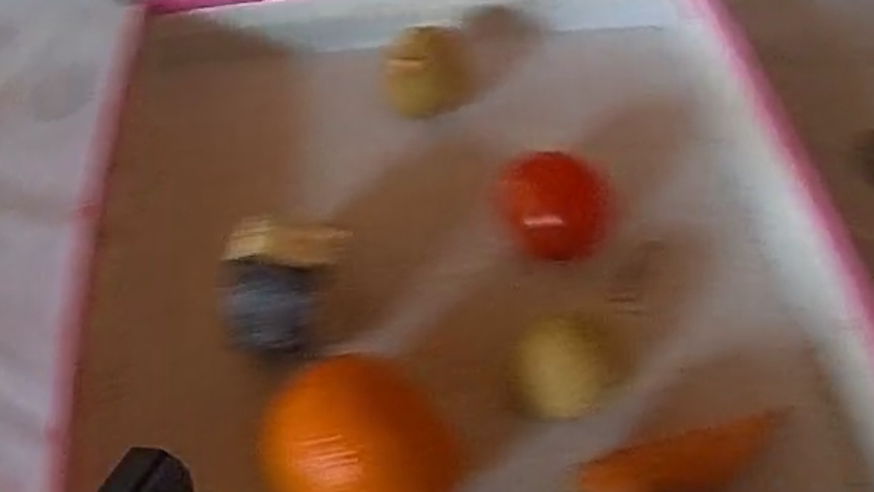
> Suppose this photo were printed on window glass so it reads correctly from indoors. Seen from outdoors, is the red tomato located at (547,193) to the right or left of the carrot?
Right.
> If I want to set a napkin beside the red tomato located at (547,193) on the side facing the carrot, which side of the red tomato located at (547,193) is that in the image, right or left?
Right.
